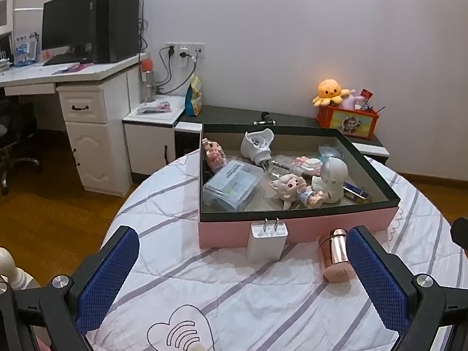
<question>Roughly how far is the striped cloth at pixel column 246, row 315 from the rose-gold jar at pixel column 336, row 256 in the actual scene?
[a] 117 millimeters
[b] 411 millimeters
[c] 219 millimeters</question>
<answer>a</answer>
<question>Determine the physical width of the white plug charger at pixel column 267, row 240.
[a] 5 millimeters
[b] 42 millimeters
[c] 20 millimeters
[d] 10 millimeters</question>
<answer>b</answer>
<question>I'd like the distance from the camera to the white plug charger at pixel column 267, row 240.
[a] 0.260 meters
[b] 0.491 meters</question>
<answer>a</answer>
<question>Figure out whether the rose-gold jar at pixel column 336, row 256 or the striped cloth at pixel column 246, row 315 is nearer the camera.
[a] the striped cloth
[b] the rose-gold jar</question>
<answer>a</answer>
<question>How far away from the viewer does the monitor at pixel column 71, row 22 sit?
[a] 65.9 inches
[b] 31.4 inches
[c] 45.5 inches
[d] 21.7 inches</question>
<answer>c</answer>
